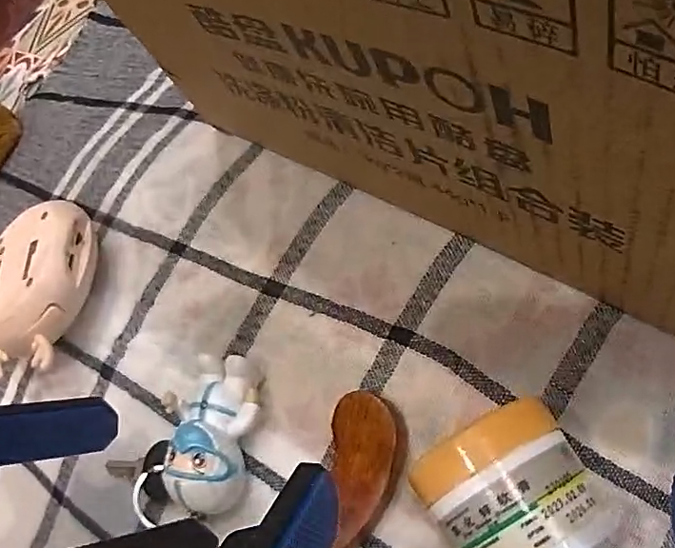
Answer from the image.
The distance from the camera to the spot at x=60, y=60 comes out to 36 centimetres.
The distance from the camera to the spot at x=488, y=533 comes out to 12 centimetres.
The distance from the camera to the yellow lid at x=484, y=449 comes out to 12 centimetres.
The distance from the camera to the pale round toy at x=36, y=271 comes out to 22 centimetres.
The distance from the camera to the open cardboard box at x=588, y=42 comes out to 7 centimetres.
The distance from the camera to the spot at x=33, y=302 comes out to 21 centimetres.
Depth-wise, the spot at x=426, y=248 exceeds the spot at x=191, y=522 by 6 centimetres.
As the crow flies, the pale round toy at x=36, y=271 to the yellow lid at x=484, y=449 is 19 centimetres.
